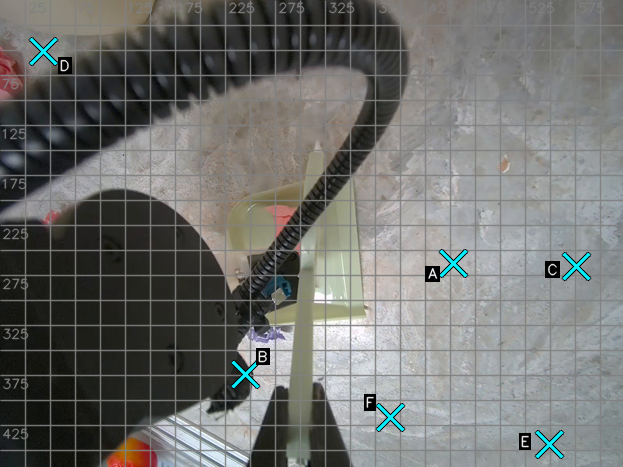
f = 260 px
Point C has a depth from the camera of 22 cm.
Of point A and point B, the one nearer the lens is point B.
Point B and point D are 42 cm apart.
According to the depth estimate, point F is 28 cm from the camera.
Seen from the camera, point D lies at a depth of 29 cm.
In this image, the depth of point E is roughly 24 cm.
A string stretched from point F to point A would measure 17 cm.
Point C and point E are 16 cm apart.
